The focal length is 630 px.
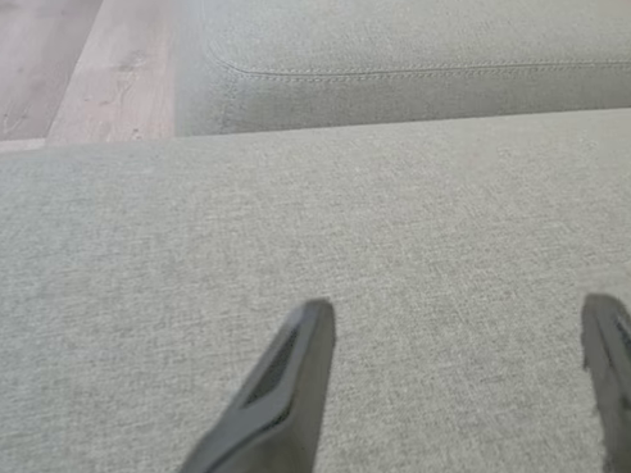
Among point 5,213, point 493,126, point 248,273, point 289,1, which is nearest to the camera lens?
point 248,273

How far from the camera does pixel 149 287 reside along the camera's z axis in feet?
0.75

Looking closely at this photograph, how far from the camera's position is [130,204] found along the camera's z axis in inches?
11.10

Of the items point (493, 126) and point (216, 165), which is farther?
point (493, 126)

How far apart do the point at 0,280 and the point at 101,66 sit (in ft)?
4.41

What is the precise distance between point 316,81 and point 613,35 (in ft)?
1.01

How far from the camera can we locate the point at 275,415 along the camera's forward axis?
0.263 ft

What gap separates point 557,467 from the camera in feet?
0.51

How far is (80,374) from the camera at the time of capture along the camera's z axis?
196 mm

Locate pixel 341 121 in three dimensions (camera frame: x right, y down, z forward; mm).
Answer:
(23, -98, 541)

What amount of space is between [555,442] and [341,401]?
6.1cm

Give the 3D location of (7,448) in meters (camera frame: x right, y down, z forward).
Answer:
(-0.078, 0.055, 0.178)

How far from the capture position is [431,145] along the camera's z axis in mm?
326

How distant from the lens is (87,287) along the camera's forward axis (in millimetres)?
230

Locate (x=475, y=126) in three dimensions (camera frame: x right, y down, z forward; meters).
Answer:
(0.091, -0.064, 0.351)

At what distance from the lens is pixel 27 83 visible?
1.39 m

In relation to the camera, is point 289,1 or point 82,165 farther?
point 289,1

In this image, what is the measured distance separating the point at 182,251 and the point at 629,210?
18.2 cm

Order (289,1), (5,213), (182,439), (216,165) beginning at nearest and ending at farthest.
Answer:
(182,439)
(5,213)
(216,165)
(289,1)

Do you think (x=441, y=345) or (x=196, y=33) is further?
(x=196, y=33)

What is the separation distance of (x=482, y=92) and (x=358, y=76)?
0.369 feet

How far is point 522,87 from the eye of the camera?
1.820ft

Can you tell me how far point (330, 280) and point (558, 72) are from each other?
0.43 metres
